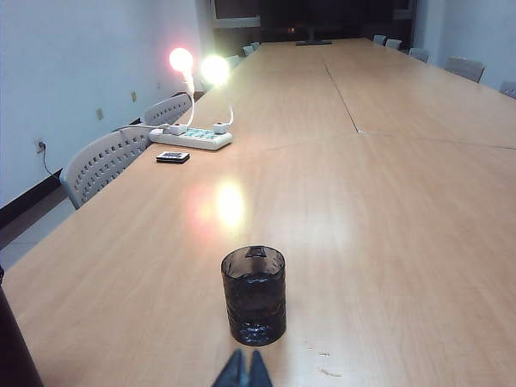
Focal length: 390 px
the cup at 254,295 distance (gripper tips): 0.356 metres
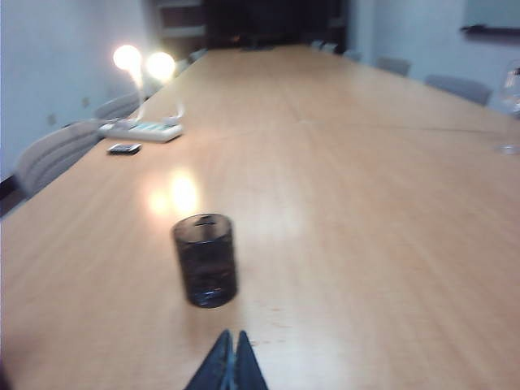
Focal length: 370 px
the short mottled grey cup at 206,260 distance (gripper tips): 0.354 metres
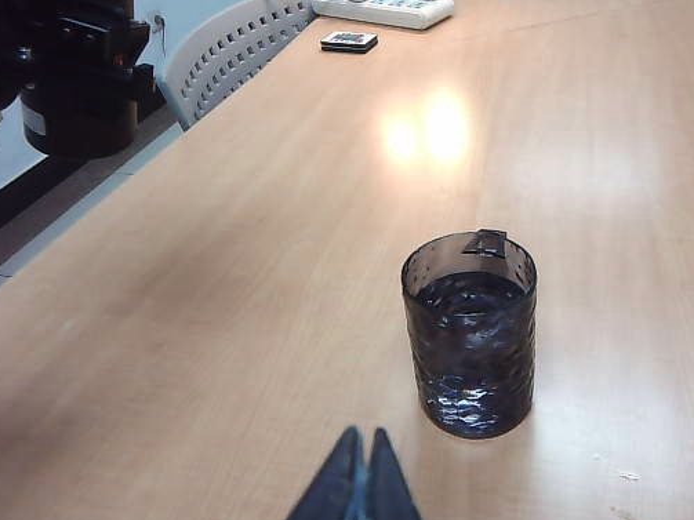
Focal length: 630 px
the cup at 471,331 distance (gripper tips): 0.242 metres
